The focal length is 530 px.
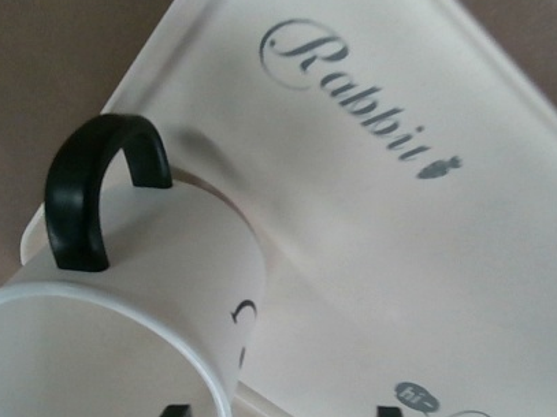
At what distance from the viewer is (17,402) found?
19.4 cm

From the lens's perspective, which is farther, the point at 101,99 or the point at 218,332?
the point at 101,99

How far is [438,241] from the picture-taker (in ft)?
0.714

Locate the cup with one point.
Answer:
(126, 320)

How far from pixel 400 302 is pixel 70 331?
0.140m

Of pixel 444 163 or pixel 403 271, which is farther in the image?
pixel 403 271

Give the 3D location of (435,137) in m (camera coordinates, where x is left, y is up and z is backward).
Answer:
(-0.059, 0.026, -0.197)

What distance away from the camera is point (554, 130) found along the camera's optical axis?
0.188 m

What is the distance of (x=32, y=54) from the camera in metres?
0.215

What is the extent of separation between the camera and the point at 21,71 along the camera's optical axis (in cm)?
21.9

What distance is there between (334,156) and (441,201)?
1.83 inches

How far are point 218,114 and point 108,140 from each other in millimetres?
53

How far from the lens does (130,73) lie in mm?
201

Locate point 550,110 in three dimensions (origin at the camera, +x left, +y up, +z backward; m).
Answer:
(-0.097, 0.035, -0.186)

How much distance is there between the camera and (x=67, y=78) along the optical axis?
217 mm

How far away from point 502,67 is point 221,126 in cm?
10.5

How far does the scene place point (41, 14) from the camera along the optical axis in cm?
20.7

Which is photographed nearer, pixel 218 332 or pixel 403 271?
pixel 218 332
